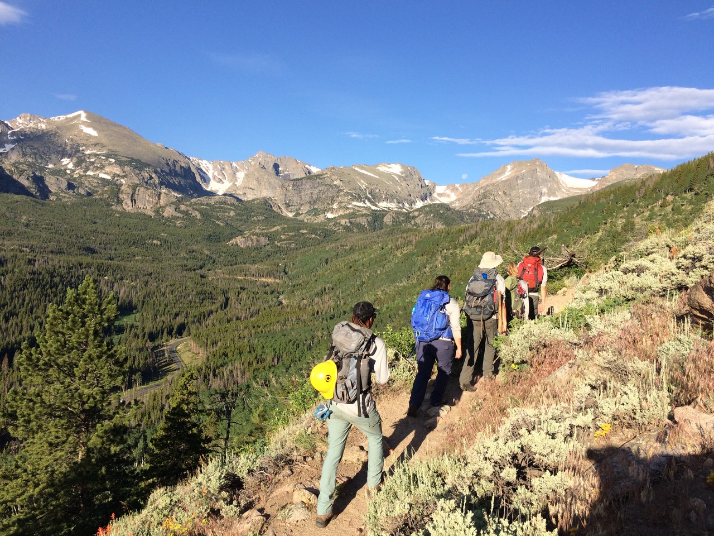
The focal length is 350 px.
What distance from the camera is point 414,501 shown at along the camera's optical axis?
155 inches

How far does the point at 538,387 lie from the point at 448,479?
9.40 feet

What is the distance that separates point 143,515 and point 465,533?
5207 millimetres

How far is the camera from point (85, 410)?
20.0 meters

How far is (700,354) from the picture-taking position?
16.1ft

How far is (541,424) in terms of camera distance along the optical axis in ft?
15.4

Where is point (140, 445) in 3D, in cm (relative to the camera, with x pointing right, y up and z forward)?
(-4322, -3532, 6931)

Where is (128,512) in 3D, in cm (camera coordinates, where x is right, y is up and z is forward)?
(-469, -500, 712)

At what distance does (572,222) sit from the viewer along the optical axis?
5097 centimetres

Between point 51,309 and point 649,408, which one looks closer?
point 649,408

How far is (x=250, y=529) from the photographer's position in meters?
4.68

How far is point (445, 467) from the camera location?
4.56 m

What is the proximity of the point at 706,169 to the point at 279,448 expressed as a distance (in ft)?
122

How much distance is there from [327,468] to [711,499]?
3.83m

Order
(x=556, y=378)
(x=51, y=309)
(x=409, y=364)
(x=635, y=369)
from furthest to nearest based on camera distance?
(x=51, y=309), (x=409, y=364), (x=556, y=378), (x=635, y=369)

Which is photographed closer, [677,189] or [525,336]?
[525,336]

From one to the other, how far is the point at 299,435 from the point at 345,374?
3.54 m

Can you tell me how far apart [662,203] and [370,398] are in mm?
33877

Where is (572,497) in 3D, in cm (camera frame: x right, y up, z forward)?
(207, -220, 334)

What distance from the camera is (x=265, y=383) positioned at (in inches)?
3125

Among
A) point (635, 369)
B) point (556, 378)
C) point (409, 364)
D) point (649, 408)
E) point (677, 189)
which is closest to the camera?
point (649, 408)

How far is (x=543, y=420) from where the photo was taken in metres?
4.61

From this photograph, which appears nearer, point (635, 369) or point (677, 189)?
point (635, 369)
